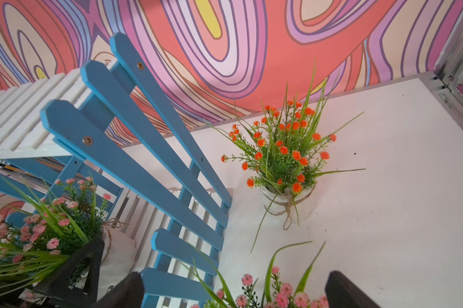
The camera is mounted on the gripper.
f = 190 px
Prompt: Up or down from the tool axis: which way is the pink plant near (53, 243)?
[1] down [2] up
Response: [1]

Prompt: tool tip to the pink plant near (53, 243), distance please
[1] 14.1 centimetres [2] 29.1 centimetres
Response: [2]

